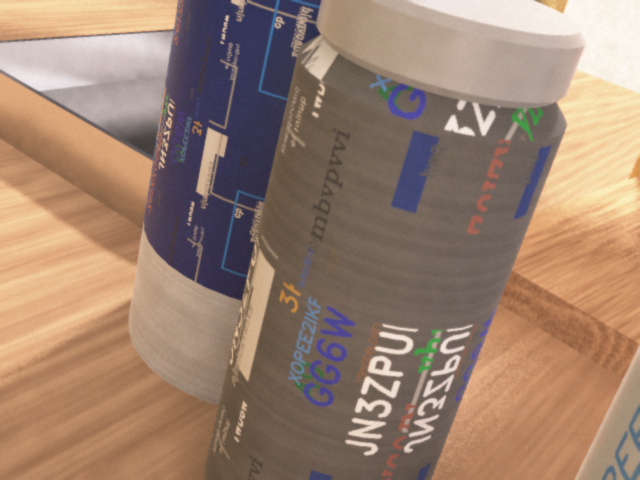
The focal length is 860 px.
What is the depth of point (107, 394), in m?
0.265
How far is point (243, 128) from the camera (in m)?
0.234
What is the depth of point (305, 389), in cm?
19.3
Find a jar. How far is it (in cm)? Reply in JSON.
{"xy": [389, 233], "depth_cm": 17.2}
